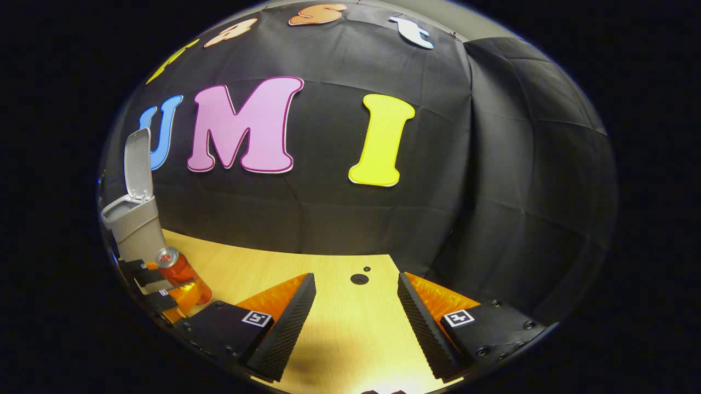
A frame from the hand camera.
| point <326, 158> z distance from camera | 44 cm |
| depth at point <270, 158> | 40 cm |
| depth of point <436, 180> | 56 cm |
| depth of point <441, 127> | 49 cm |
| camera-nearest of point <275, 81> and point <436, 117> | point <275, 81> |
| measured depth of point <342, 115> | 41 cm |
